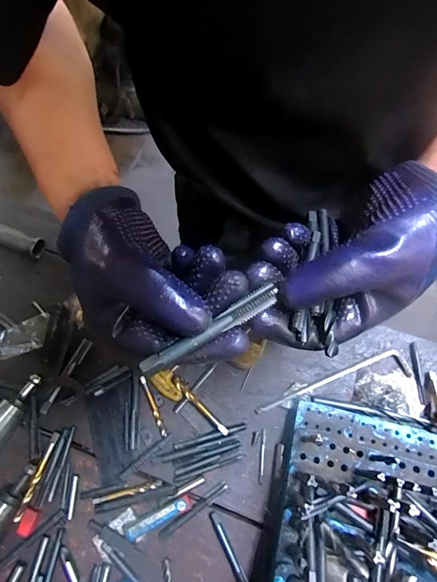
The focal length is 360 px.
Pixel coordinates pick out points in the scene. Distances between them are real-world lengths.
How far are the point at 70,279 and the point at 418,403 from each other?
43.1 centimetres

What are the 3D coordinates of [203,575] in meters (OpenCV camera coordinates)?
(-0.014, 0.265, 0.332)

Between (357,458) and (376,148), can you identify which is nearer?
(376,148)

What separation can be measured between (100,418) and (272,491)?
196 millimetres

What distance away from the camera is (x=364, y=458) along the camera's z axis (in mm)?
341

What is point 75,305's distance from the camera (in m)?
0.44

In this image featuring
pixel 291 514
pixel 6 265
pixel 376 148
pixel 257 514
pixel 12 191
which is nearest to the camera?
pixel 376 148

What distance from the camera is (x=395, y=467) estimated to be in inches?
13.33

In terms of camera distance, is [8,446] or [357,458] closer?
[357,458]

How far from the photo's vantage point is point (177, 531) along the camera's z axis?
34.5 centimetres

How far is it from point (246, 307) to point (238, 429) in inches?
8.38

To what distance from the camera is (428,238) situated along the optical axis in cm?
20.0

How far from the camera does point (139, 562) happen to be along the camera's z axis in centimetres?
33.7

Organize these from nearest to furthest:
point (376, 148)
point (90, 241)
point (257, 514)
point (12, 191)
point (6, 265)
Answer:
point (90, 241), point (376, 148), point (257, 514), point (6, 265), point (12, 191)

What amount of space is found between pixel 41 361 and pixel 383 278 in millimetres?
374

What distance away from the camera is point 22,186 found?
1.50 meters

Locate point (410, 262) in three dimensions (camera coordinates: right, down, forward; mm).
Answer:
(109, -16, 202)

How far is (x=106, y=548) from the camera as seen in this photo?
0.34 metres

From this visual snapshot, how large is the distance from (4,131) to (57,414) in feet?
5.47

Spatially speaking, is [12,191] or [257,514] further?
[12,191]

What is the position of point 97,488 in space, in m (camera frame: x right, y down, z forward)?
(-0.123, 0.201, 0.362)

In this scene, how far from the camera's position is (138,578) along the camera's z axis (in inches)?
13.07

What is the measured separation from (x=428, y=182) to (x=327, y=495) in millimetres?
267
